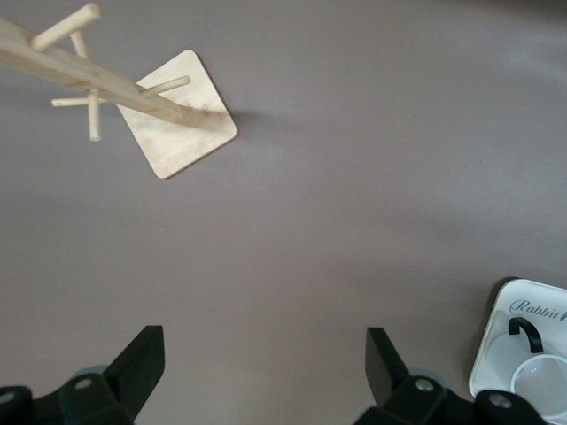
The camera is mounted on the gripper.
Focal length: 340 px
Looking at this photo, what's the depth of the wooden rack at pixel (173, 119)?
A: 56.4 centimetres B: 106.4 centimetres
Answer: A
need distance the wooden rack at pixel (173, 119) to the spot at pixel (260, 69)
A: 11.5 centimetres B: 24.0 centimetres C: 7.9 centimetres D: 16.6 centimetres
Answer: D
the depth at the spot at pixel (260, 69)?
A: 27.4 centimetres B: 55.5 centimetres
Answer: B
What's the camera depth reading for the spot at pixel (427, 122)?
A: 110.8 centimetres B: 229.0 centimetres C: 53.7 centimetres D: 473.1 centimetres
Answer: C
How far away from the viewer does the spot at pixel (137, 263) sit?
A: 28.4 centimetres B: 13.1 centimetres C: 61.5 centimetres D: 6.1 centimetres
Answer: C
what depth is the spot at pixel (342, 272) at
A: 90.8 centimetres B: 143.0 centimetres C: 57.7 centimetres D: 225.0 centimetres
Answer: C
